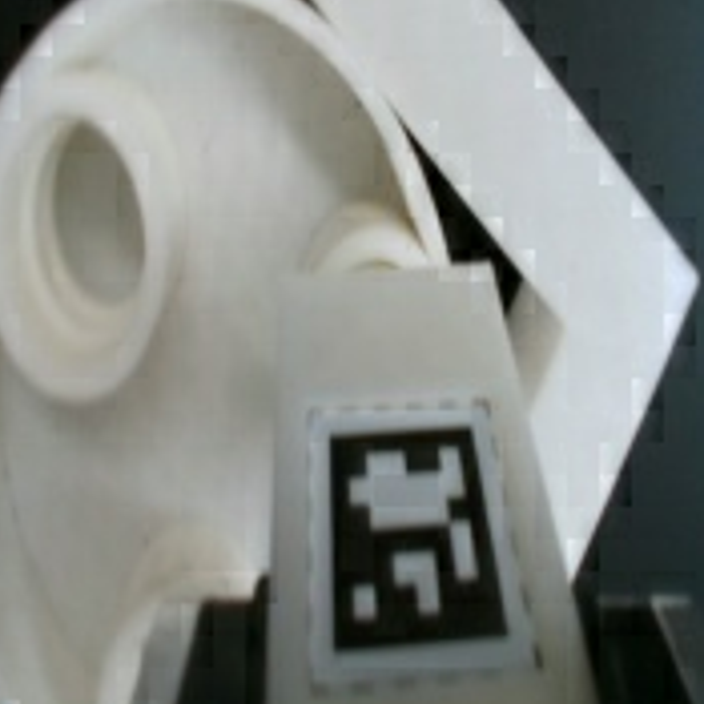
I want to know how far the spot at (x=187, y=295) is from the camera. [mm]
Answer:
around 147 millimeters
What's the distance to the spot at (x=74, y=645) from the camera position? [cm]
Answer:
around 15.7 centimeters
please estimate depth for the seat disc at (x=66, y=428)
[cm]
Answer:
around 15.1 centimeters
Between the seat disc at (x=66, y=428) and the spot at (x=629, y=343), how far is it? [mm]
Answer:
around 125 millimeters
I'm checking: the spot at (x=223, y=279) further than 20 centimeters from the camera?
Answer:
nope
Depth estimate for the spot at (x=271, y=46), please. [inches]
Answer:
around 5.3 inches
